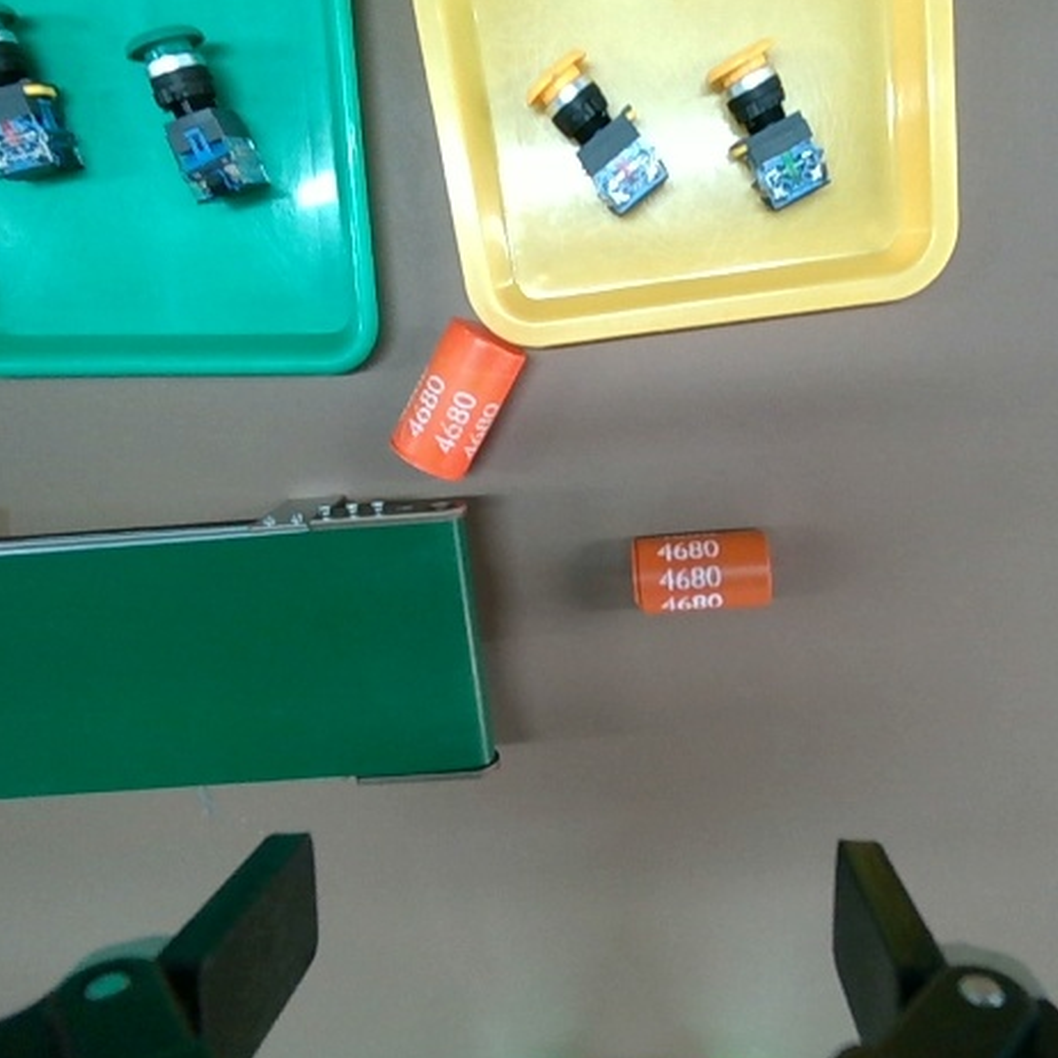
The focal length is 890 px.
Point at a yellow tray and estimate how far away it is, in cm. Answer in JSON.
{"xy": [683, 239], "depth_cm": 49.6}
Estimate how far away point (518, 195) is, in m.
0.488
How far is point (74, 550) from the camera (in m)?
0.470
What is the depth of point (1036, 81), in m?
0.470
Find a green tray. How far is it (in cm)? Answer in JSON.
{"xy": [133, 287], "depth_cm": 50.0}
